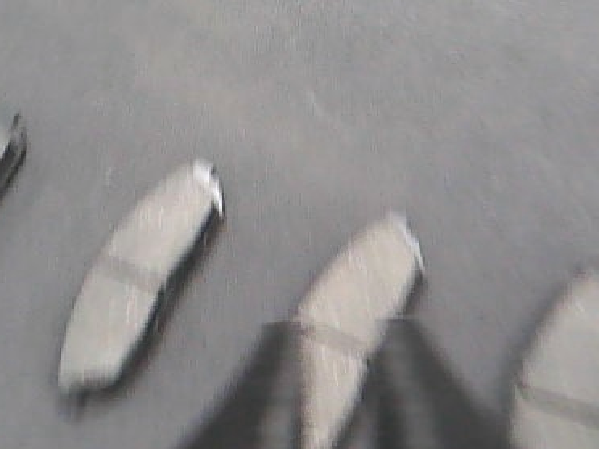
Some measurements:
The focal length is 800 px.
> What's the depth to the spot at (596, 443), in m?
Around 0.279 m.
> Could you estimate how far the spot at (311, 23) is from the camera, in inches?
Around 15.6 in.
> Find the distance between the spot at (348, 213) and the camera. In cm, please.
Around 34.7 cm.
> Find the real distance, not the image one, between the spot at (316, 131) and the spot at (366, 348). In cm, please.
Around 10.7 cm.
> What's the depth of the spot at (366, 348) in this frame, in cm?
Around 31.7 cm.
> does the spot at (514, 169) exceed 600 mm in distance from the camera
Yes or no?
No.
